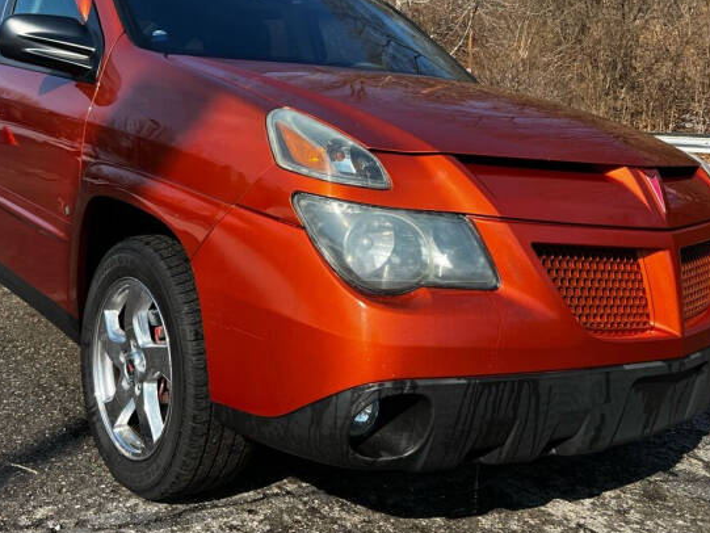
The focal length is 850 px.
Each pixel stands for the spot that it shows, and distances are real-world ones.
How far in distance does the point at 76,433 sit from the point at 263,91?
1444 millimetres

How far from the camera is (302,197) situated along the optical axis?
6.34ft

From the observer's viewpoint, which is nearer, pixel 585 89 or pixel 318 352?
pixel 318 352

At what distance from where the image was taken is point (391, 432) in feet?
6.43

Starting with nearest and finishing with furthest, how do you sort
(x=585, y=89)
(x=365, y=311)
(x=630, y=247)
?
(x=365, y=311), (x=630, y=247), (x=585, y=89)

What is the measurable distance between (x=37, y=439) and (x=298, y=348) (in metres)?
1.40

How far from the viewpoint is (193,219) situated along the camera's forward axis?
215 cm

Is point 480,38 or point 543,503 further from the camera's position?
point 480,38

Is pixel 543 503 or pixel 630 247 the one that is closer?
pixel 630 247

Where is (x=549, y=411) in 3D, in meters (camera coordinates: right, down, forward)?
(0.45, 0.33, 2.01)

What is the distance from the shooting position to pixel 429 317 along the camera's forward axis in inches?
73.9

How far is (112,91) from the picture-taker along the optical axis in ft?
8.39

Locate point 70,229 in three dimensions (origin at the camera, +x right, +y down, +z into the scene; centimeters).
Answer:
(-93, -12, 273)

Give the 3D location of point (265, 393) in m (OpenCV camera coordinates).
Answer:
(-0.21, 0.30, 2.00)

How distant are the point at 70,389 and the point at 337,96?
5.79 feet

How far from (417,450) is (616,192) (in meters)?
0.86

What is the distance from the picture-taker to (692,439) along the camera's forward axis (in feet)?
10.6

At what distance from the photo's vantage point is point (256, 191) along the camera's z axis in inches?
79.2

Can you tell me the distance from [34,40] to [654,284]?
2.01 m

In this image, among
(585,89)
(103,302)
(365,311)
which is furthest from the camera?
(585,89)

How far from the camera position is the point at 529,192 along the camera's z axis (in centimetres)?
209

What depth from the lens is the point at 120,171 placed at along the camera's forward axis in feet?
7.99

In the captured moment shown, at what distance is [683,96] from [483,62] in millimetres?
4912
